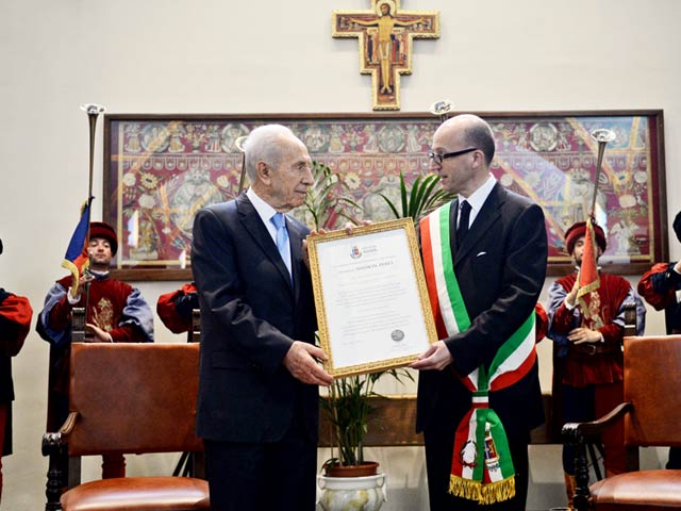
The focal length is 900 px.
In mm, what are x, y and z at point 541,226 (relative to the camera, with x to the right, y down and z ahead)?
(612, -89, 2750)

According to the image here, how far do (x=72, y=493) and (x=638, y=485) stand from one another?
183cm

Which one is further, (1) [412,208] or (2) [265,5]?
(2) [265,5]

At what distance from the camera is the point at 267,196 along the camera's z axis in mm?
2756

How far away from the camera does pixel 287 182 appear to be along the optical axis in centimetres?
273

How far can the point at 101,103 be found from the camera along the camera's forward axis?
18.4 ft

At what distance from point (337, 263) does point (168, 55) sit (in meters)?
3.32

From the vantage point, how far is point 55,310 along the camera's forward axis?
183 inches

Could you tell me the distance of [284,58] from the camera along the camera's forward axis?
5.64 m

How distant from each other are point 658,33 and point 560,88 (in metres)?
0.73

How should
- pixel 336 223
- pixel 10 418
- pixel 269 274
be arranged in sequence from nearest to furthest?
1. pixel 269 274
2. pixel 10 418
3. pixel 336 223

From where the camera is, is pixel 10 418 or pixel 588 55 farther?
pixel 588 55

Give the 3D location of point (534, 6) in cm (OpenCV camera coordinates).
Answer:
(123, -157, 570)

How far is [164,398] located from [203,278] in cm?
82

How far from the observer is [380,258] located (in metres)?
2.80

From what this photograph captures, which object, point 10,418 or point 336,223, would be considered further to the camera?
point 336,223

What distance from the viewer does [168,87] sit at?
561 centimetres

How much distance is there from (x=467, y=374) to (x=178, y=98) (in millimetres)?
3518

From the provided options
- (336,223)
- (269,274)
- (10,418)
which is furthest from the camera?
(336,223)

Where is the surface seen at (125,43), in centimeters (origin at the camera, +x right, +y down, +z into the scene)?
(-134, -132, 562)

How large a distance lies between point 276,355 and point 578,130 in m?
3.65

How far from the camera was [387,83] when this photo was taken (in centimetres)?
558

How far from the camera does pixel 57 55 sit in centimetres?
560
